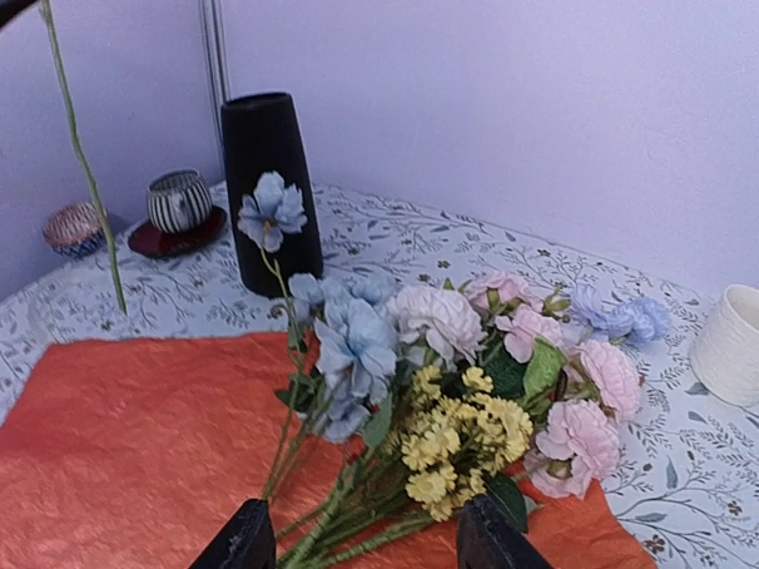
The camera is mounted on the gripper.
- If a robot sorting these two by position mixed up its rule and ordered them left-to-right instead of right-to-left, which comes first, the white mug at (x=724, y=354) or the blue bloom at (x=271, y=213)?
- The blue bloom.
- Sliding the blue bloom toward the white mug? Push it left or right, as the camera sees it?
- Right.
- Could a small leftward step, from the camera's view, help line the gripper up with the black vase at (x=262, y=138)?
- Yes.
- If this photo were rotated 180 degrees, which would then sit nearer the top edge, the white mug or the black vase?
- The white mug.
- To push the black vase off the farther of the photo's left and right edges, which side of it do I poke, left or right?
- Left.
